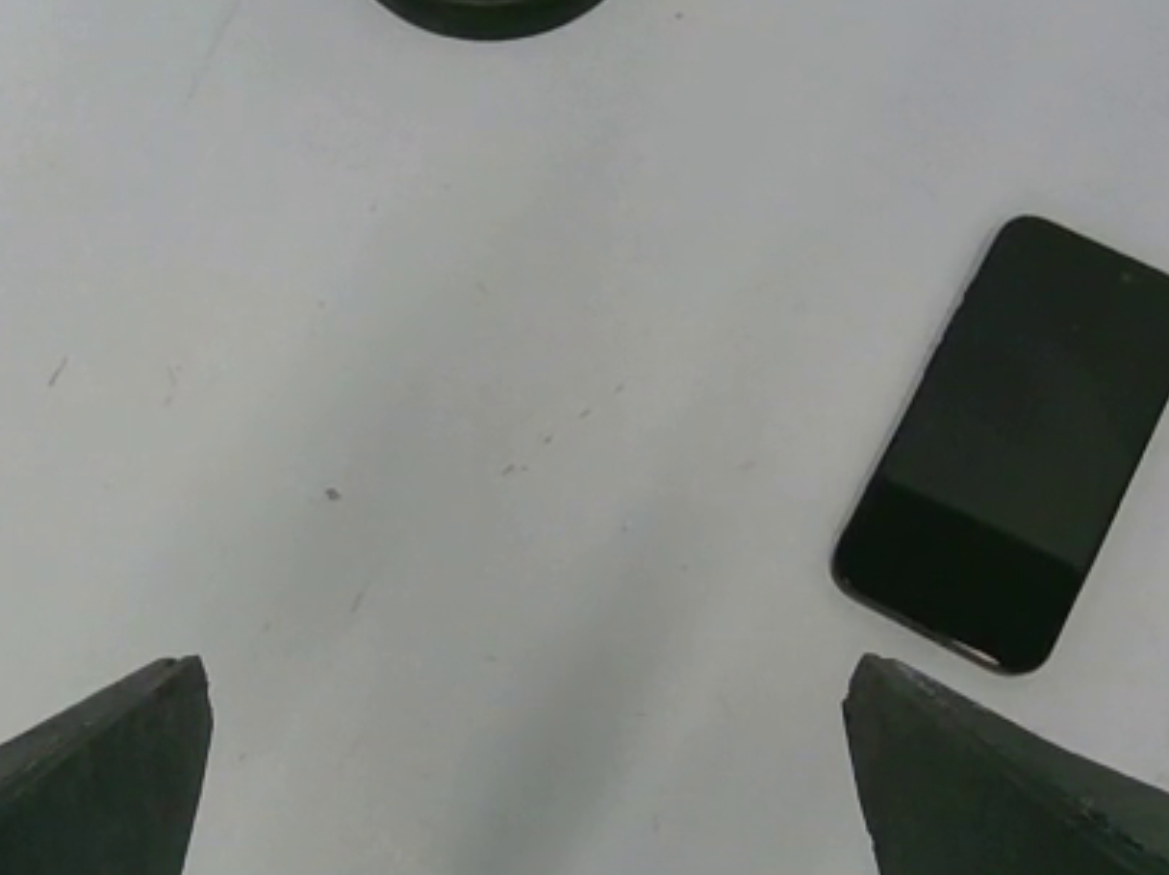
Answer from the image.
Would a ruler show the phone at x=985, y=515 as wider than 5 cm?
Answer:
Yes
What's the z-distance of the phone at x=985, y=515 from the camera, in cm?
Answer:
~35.1 cm
